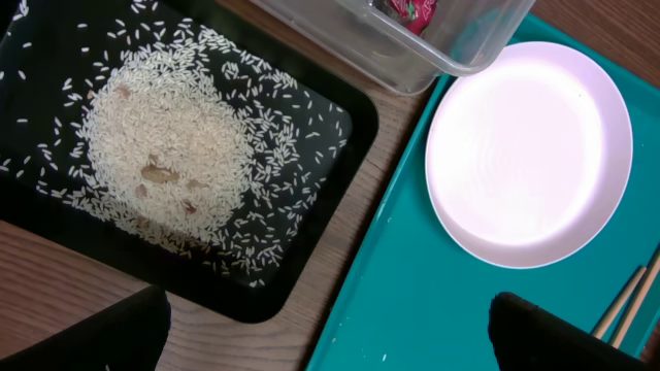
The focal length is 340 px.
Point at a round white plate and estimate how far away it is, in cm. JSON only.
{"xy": [530, 143], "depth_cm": 29.2}
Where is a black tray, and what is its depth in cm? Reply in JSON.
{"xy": [35, 211], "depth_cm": 24.1}
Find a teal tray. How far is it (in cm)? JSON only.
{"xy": [406, 324], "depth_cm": 30.1}
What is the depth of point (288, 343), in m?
0.292
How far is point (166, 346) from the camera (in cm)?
27.7
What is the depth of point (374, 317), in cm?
29.6
